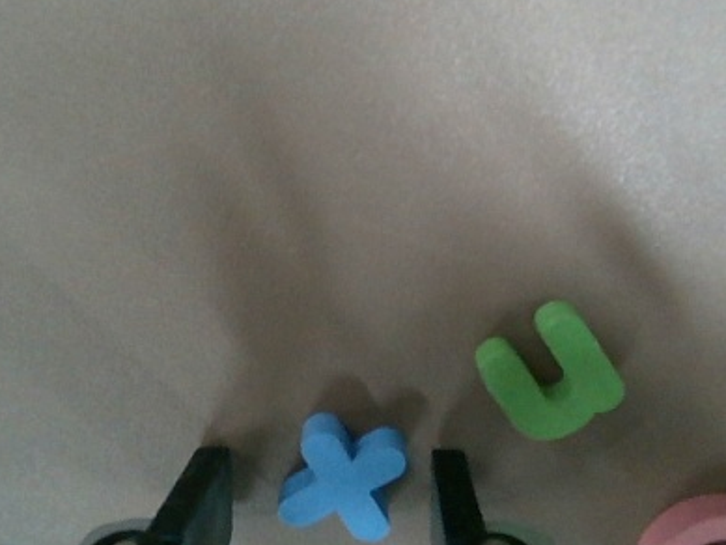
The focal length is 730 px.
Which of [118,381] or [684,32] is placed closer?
[684,32]

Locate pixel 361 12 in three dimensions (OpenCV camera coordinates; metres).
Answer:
(0.000, -0.046, 0.125)

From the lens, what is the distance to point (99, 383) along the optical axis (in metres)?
0.15

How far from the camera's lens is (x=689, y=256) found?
0.14 m

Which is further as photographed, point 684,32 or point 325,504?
point 325,504

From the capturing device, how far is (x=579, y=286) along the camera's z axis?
0.476 feet

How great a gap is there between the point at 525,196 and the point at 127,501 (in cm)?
10.7

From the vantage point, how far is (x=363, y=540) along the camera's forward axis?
167 mm

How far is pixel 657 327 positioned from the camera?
149 millimetres

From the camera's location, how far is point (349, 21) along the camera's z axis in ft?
0.41

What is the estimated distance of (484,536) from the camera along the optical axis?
12.2cm

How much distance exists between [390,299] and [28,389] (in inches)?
3.03

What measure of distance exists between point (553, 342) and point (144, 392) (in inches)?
3.30

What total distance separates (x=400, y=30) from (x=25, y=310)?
0.09m

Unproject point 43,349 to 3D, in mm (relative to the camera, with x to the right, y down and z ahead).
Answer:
(-65, 16, 148)

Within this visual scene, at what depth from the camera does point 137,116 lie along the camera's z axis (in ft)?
0.43

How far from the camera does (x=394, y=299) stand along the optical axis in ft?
0.48

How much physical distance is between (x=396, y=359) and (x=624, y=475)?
59 mm

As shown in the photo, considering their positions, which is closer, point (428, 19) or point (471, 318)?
point (428, 19)

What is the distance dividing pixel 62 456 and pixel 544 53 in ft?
0.42

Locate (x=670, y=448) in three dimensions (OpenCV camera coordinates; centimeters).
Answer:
(6.8, 3.9, 15.9)
